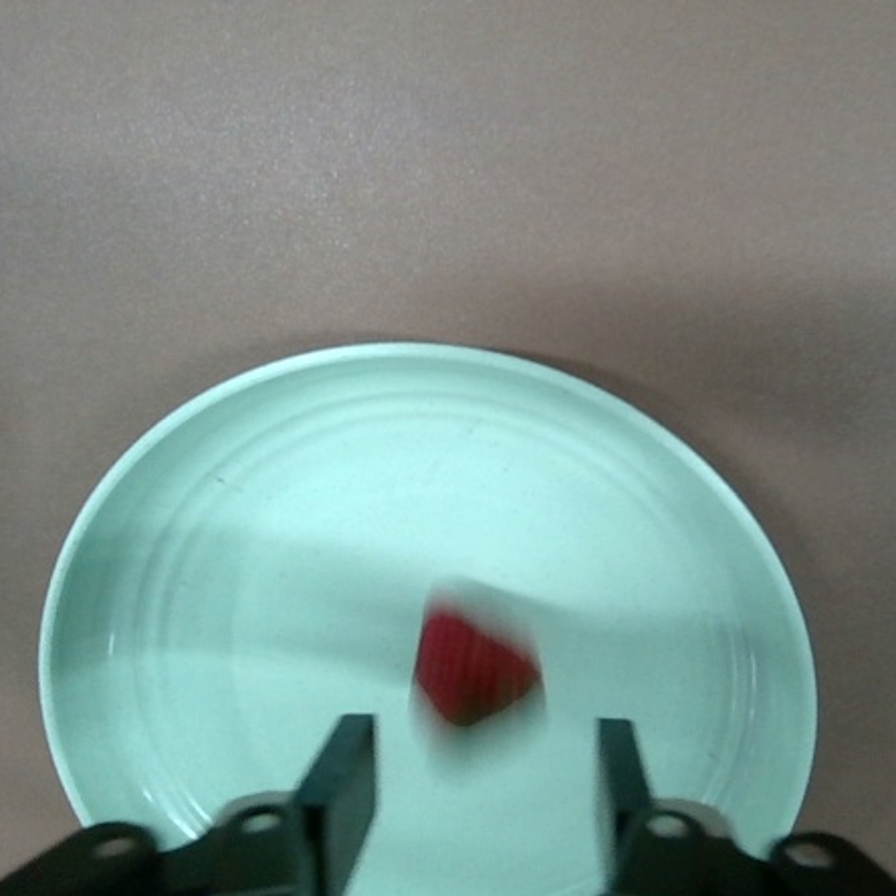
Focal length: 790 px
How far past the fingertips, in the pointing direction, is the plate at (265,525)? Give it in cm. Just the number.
4.8

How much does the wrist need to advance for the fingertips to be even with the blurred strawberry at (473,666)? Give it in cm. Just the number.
3.8

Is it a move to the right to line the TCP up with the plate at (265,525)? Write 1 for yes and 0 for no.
0

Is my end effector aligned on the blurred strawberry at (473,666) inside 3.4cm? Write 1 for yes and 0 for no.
1

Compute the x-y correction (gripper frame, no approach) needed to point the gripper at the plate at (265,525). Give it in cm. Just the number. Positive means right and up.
[-6.1, 5.0]

